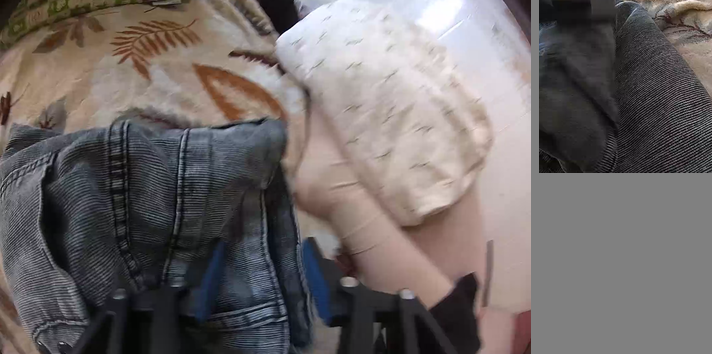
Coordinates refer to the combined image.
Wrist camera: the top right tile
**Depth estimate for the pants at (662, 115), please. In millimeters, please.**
97

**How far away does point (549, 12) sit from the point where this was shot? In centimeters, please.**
7.6

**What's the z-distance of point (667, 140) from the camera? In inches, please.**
3.5

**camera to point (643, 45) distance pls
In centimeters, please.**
12.6

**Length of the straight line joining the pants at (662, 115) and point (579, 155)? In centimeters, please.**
4.8

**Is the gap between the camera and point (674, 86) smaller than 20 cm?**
Yep.

